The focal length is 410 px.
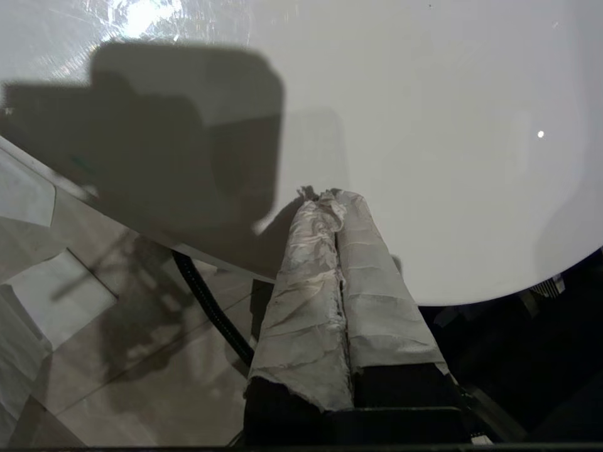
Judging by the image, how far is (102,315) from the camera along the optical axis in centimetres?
63.3

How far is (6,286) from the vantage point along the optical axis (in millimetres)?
566

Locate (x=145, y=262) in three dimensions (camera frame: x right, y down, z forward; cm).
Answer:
(-24.1, 5.5, 62.5)

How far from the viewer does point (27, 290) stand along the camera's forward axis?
0.573m

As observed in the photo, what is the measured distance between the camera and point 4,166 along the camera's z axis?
1.694ft

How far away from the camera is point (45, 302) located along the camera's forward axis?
58.5 cm

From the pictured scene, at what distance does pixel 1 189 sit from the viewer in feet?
1.725

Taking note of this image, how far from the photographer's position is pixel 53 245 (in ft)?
1.905

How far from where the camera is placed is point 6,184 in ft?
1.725

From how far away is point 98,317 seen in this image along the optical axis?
2.069ft
